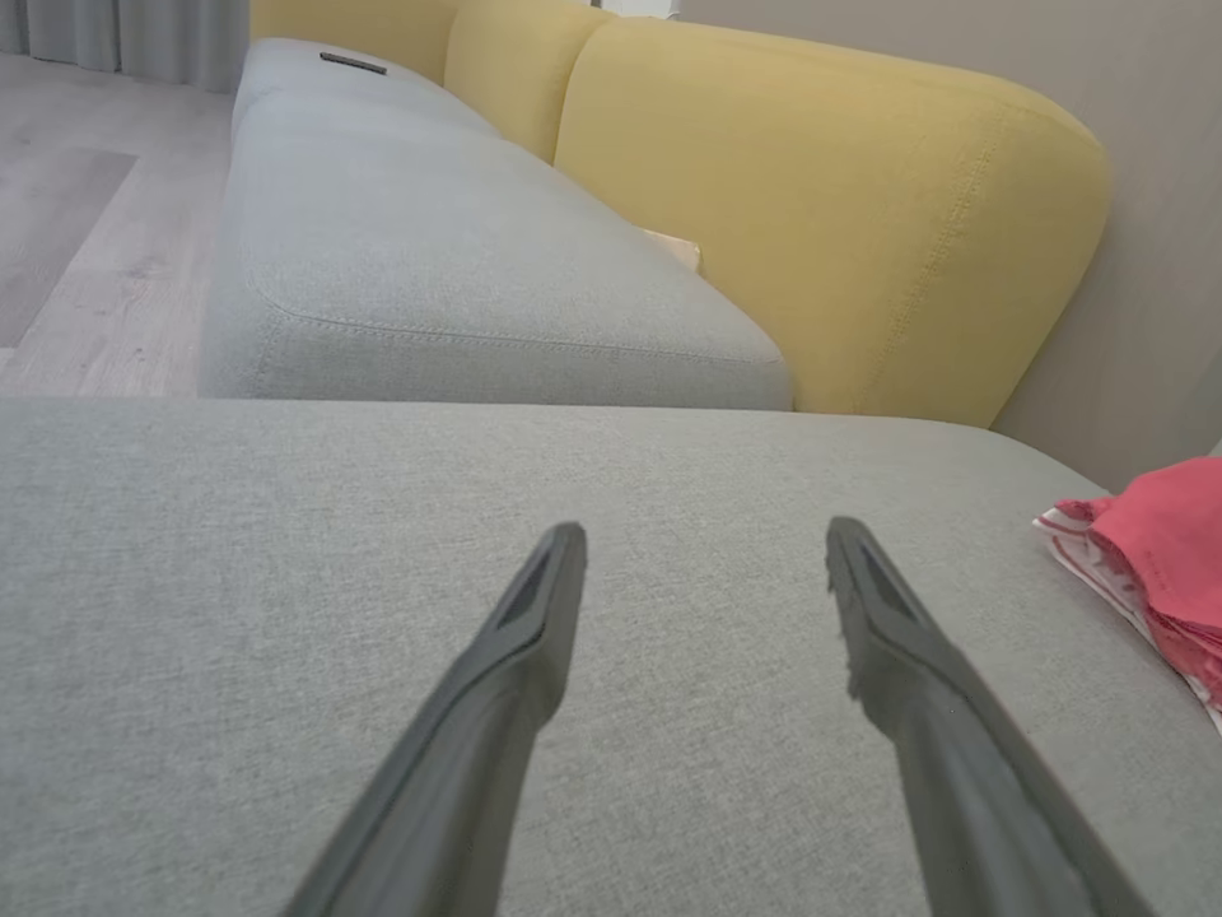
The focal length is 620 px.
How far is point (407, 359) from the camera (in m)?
0.481
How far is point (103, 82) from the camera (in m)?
2.223
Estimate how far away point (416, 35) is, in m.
2.146
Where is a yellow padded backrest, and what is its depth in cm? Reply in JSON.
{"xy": [842, 217], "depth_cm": 72.3}
